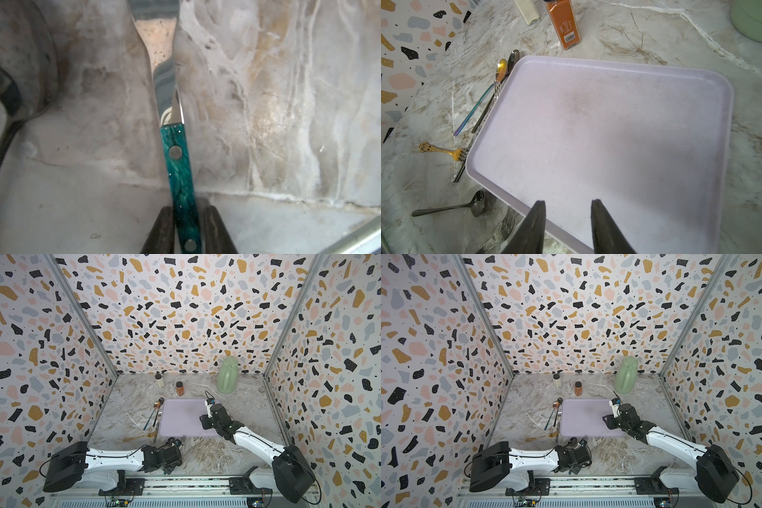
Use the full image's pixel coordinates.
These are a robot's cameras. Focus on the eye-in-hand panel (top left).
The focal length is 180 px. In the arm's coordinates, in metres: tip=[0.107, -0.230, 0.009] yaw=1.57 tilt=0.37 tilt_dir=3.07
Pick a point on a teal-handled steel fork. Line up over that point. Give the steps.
Teal-handled steel fork: pixel (154, 40)
Spot straight below the gripper: (191, 215)
Error right in the picture ≈ -0.017 m
Error up in the picture ≈ 0.084 m
Picture right, in the arm's axes = (cos(yaw), sin(yaw)) = (cos(1.57), sin(1.57)) = (0.001, 1.000)
Picture up, in the arm's axes = (-sin(yaw), cos(yaw)) = (-1.000, 0.001)
Move = error right × picture right + error up × picture up = -0.017 × (0.001, 1.000) + 0.084 × (-1.000, 0.001) = (-0.084, -0.017) m
Goal = tip + move = (0.107, -0.230) + (-0.084, -0.017) = (0.023, -0.247) m
Length of the move = √((-0.084)² + (-0.017)²) = 0.086 m
Already lined up (within 0.02 m)? 0.086 ≥ 0.02, so no
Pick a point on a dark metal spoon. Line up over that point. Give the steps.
Dark metal spoon: pixel (14, 48)
Spot straight below the gripper: (191, 215)
Error right in the picture ≈ -0.069 m
Error up in the picture ≈ 0.077 m
Picture right, in the arm's axes = (cos(yaw), sin(yaw)) = (cos(1.57), sin(1.57)) = (0.001, 1.000)
Picture up, in the arm's axes = (-sin(yaw), cos(yaw)) = (-1.000, 0.001)
Move = error right × picture right + error up × picture up = -0.069 × (0.001, 1.000) + 0.077 × (-1.000, 0.001) = (-0.077, -0.069) m
Goal = tip + move = (0.107, -0.230) + (-0.077, -0.069) = (0.030, -0.299) m
Length of the move = √((-0.077)² + (-0.069)²) = 0.103 m
Already lined up (within 0.02 m)? 0.103 ≥ 0.02, so no
